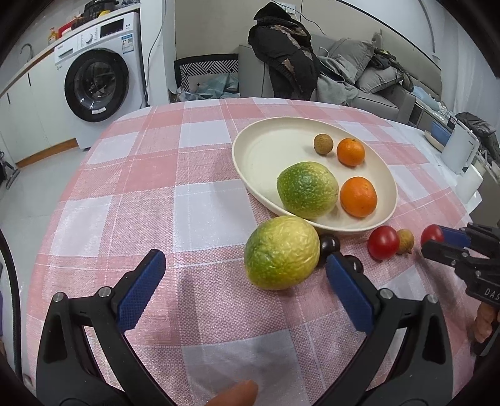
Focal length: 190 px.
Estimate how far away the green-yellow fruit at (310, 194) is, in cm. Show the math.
Actual size ~ 4.5 cm
Edges: (296, 163), (320, 216)
Size in pixels = sqrt((320 - 296)**2 + (216 - 163)**2) = 58 px
Depth = focal length * actual size / size in pixels = 190 * 4.5 / 58 = 14.7 cm
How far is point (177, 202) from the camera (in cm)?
17.6
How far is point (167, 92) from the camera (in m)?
0.977
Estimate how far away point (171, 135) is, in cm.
26.2
